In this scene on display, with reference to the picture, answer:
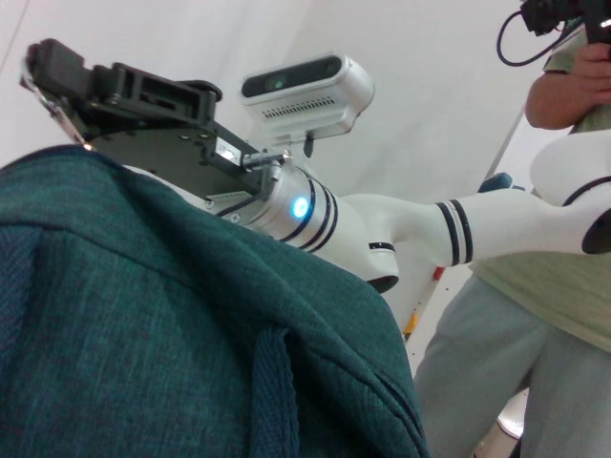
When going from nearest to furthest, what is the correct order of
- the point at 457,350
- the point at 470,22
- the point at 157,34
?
the point at 157,34, the point at 457,350, the point at 470,22

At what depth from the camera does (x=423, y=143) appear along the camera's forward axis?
1.768 meters

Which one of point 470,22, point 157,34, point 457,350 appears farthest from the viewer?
point 470,22

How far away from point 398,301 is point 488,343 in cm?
81.7

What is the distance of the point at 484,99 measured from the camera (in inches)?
69.07

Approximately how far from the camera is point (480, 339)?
1.053m

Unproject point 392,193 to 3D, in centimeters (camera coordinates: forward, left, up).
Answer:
(178.4, -28.6, 11.9)

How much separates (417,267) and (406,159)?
13.52 inches

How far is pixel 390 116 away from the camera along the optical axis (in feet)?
5.767

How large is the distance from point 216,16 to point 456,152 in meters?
0.946

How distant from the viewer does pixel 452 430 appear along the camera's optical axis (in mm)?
1076

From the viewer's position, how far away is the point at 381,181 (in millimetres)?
1780

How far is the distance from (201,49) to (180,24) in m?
0.129

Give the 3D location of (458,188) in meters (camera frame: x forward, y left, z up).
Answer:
(1.787, -0.487, 0.134)

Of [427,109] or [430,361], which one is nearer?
[430,361]

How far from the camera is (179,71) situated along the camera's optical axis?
1045mm

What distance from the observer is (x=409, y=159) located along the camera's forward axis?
1.774m

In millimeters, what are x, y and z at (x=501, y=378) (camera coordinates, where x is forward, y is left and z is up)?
(1009, -348, -252)

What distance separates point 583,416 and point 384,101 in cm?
109.0

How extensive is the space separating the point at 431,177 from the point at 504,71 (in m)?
0.377

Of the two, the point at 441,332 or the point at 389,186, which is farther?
the point at 389,186

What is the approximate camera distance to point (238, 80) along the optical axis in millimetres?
1392

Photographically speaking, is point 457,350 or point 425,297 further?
point 425,297
